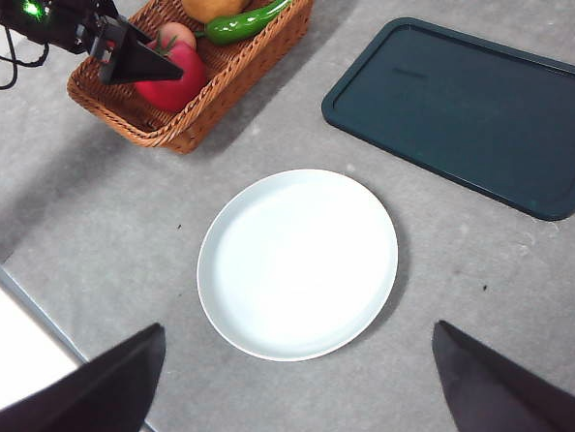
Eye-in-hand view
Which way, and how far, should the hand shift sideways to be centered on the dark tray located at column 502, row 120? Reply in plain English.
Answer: Relative to the jaws, the side-to-side position of the dark tray located at column 502, row 120 is 19.5 centimetres to the right.
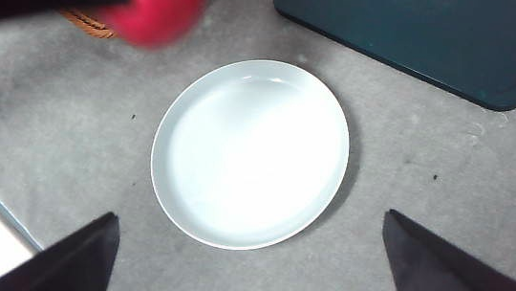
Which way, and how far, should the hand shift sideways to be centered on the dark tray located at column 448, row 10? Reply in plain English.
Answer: Relative to the jaws, the side-to-side position of the dark tray located at column 448, row 10 is 19.2 centimetres to the right.
